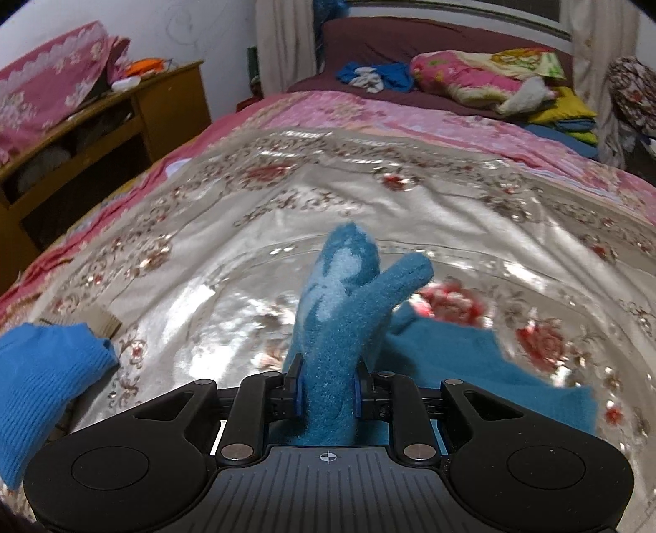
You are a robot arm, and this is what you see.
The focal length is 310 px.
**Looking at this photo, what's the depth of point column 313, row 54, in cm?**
178.1 cm

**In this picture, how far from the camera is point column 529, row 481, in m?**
0.038 m

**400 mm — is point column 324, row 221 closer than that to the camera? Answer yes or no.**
No

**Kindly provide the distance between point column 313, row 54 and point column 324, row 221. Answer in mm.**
1916 mm

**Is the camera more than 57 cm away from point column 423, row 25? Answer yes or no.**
Yes

